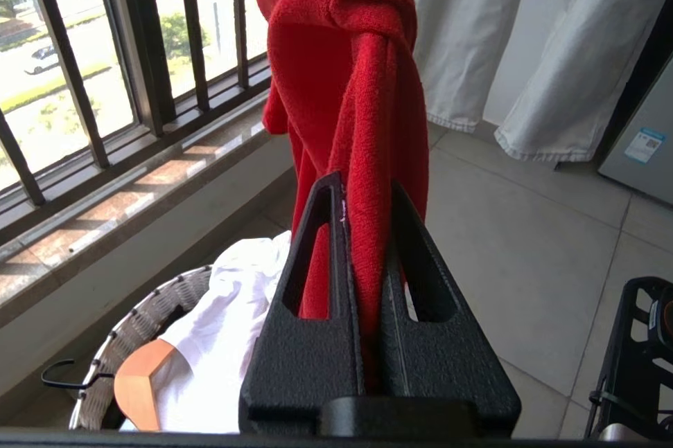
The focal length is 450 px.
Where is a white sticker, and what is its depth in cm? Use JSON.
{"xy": [646, 142], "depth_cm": 127.2}
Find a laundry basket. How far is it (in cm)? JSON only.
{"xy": [172, 300], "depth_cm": 66.9}
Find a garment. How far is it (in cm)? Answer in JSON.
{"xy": [196, 383], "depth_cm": 57.5}
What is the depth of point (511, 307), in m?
1.08
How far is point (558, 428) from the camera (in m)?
0.89
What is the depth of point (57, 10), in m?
0.65
